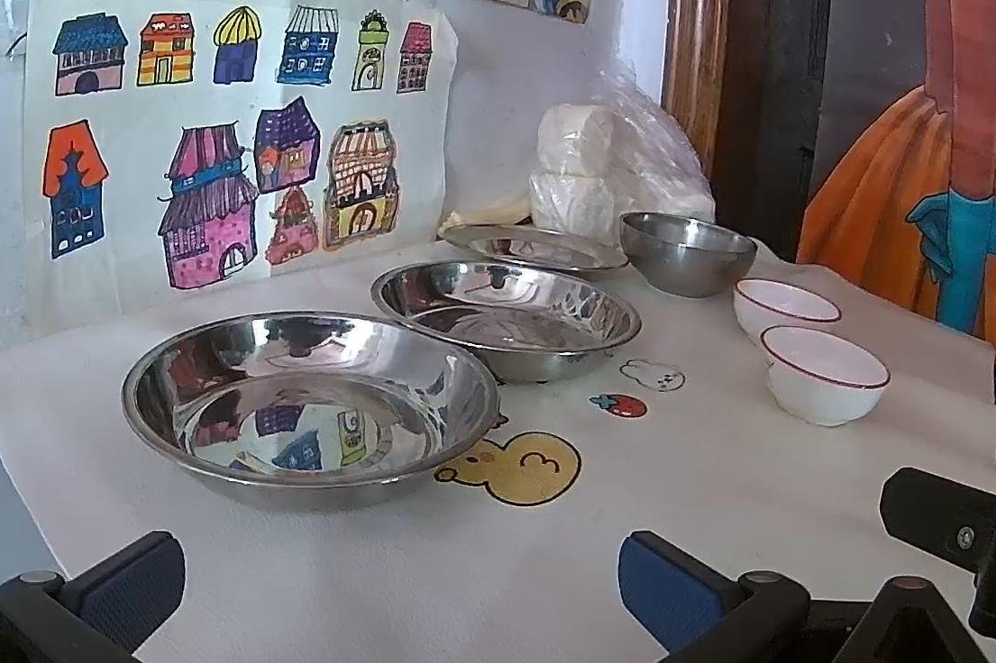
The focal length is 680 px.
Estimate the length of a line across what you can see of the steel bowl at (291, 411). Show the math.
Real size ≈ 15.2 cm
Opposite edges: (124, 410), (498, 410)
Size in the image = 498 - 124 = 374 px
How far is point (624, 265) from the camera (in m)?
0.540
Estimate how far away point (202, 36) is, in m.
0.381
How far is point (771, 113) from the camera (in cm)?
83.1
